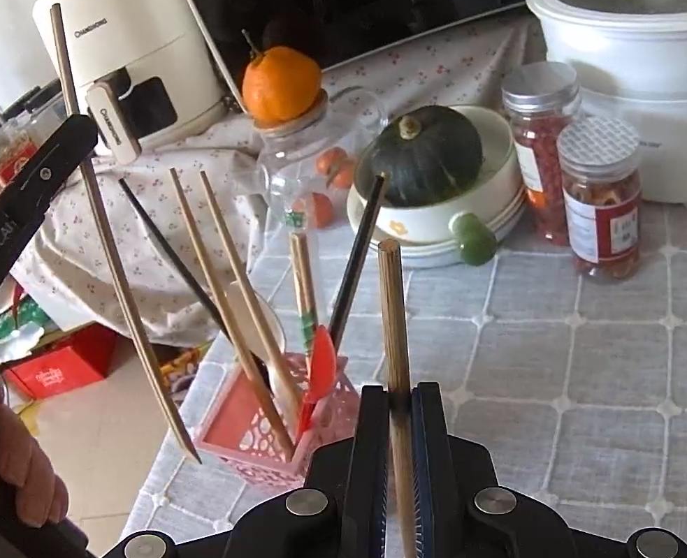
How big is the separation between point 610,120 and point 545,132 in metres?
0.049

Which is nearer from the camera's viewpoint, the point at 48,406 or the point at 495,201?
the point at 495,201

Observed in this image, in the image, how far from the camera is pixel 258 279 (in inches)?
21.25

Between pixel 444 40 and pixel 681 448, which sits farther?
pixel 444 40

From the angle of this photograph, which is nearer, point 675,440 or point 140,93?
point 675,440

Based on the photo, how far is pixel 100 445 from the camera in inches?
36.02

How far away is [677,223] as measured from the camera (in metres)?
0.368

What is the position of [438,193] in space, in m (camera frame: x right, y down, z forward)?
(0.077, -0.070, 0.410)

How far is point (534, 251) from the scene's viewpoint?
417 mm

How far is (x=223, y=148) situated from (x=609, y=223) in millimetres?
503

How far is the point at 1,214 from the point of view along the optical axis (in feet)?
0.451

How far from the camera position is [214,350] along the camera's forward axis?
19.39 inches

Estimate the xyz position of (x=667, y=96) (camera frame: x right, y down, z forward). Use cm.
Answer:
(23.4, -13.3, 30.4)

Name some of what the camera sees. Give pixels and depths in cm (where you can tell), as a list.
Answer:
- bowl (420,221): 41.0 cm
- pink holder (251,439): 31.9 cm
- white pot (664,69): 29.0 cm
- grey checked tablecloth (678,383): 28.2 cm
- glass jar (291,167)
- single wooden chopstick (395,320)

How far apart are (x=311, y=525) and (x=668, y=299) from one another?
353mm

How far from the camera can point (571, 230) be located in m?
0.355

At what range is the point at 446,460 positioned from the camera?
3.55 inches

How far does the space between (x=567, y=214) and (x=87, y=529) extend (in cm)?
92.7
